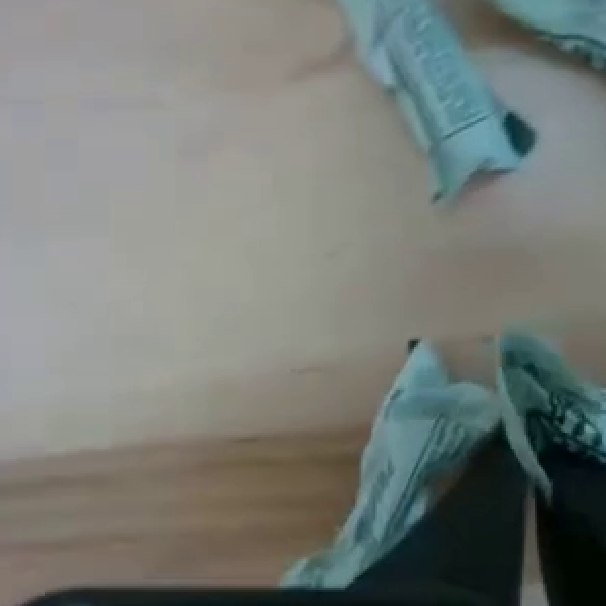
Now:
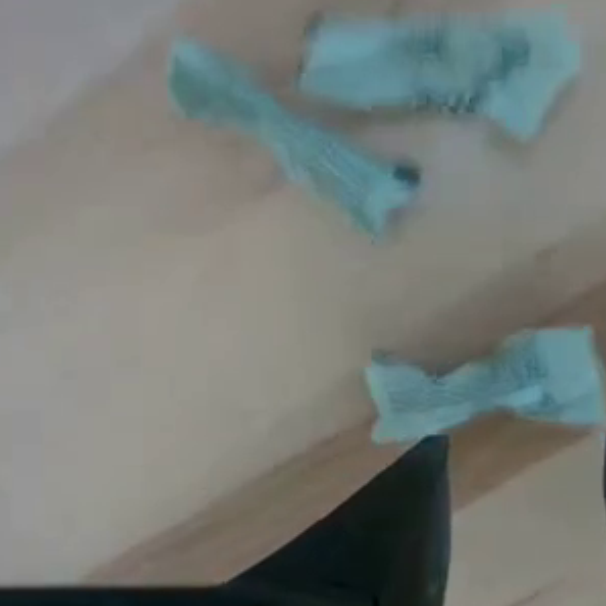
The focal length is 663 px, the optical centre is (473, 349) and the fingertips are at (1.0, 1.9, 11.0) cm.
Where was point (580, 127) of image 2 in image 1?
out of view
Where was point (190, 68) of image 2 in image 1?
out of view
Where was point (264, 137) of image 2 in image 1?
out of view
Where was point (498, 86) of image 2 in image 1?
out of view
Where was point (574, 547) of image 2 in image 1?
out of view
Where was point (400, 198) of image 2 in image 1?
[501, 157]
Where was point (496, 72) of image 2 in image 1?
out of view
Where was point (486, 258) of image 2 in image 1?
[572, 291]
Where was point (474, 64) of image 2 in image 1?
out of view
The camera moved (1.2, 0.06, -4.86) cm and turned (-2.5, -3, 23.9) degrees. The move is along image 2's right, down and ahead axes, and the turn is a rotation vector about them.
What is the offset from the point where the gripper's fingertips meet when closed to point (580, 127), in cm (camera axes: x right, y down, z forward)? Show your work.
Same point in image 1: out of view, so can't triangulate
Depth by eye ≈ 14.6 cm
Right of the camera = (x - centre x) · depth / focal length = (580 - 473) · 14.6 / 663 = 2.4 cm
Down from the camera = (y - centre y) · depth / focal length = (127 - 349) · 14.6 / 663 = -4.9 cm
From the fingertips = (right, down, depth) - fingertips = (2.4, -4.9, 14.6) - (1.0, 1.9, 11.0) = (1.4, -6.8, 3.6) cm
Would the fingertips close on that exact spot? no
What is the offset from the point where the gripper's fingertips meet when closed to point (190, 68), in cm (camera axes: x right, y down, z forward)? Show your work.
Same point in image 1: out of view, so can't triangulate
Depth by eye ≈ 13.3 cm
Right of the camera = (x - centre x) · depth / focal length = (190 - 473) · 13.3 / 663 = -5.7 cm
Down from the camera = (y - centre y) · depth / focal length = (68 - 349) · 13.3 / 663 = -5.6 cm
From the fingertips = (right, down, depth) - fingertips = (-5.7, -5.6, 13.3) - (1.0, 1.9, 11.0) = (-6.7, -7.5, 2.3) cm
Would the fingertips close on that exact spot? no
